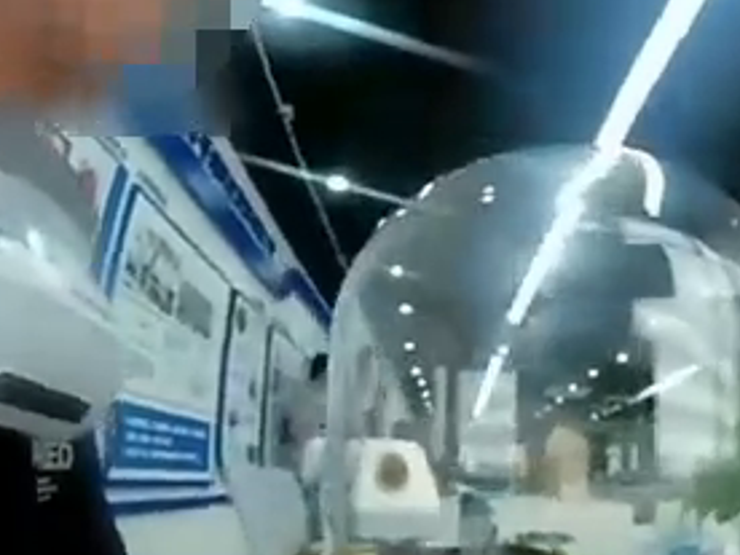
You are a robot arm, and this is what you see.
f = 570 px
Operator: Quick sanity check: point 205,239 more than 4 feet out from the camera? Answer yes or no.
Robot: yes
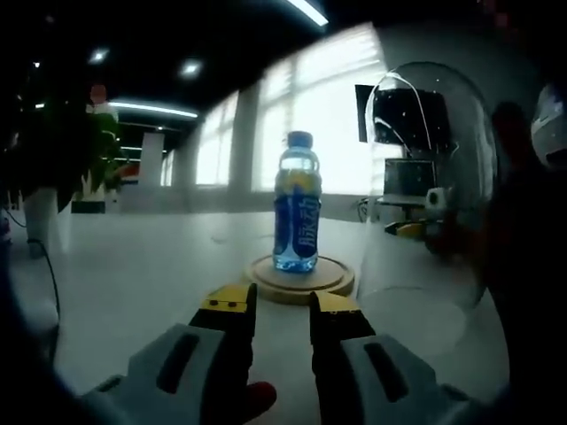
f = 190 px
Operator: Quick sanity check: point 277,285 more than 0.4 feet out from the camera? Answer yes or no.
Robot: yes
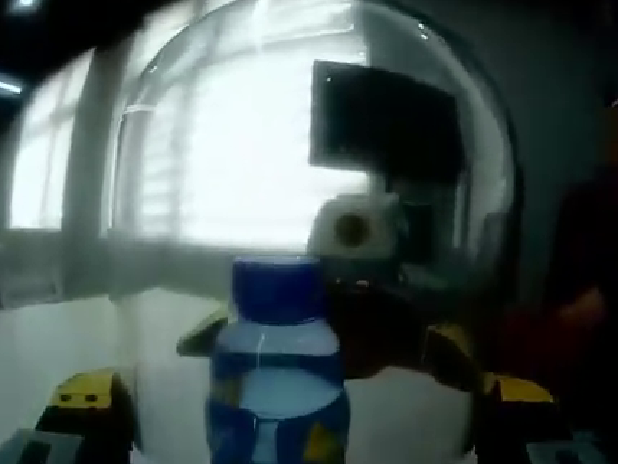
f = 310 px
Operator: Quick sanity check: point 98,84 more than 13 feet out from the camera? Answer yes or no.
Robot: no
